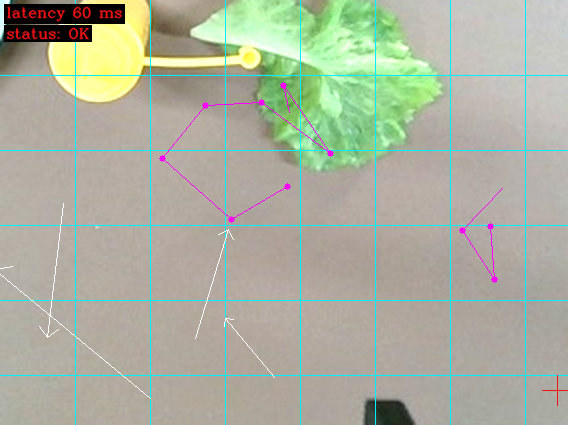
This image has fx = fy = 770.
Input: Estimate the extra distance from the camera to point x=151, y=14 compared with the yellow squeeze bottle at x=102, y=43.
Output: Approx. 5.6 inches.
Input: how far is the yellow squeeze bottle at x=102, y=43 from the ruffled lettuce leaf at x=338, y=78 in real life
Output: Approx. 7.8 inches.
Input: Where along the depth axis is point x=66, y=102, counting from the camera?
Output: Approx. 20.5 inches.
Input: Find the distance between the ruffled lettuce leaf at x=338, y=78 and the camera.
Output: Approx. 20.3 inches.
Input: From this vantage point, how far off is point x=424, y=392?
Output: Approx. 25.3 inches.
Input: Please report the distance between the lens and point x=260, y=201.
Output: Approx. 22.3 inches.
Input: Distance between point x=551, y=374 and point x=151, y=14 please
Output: Approx. 16.6 inches.
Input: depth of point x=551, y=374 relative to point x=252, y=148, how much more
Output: Approx. 3.9 inches.
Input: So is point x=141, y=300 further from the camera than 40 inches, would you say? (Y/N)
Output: N.
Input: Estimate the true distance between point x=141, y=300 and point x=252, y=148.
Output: Approx. 5.8 inches.
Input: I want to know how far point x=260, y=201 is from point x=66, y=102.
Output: Approx. 6.2 inches.
